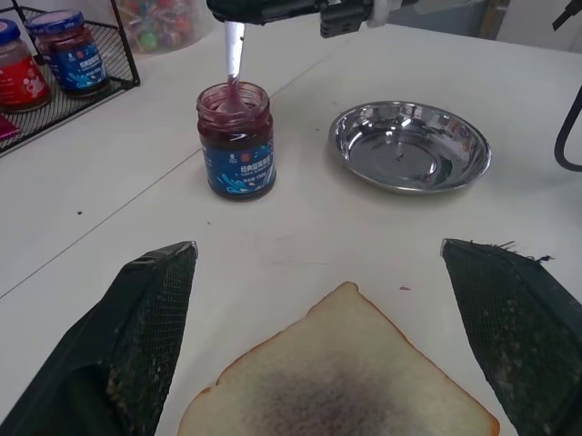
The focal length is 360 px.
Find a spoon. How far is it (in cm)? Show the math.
Location: (233, 51)
Edges: (234, 112), (236, 23)
Span in pixels = √((236 − 234)² + (112 − 23)²) = 89 px
True span ≈ 6.1 cm
Depth = focal length × true span ÷ span in pixels = 360 × 6.1 ÷ 89 = 24.7 cm
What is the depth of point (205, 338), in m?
0.209
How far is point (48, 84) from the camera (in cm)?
43.7
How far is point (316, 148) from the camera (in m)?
0.346
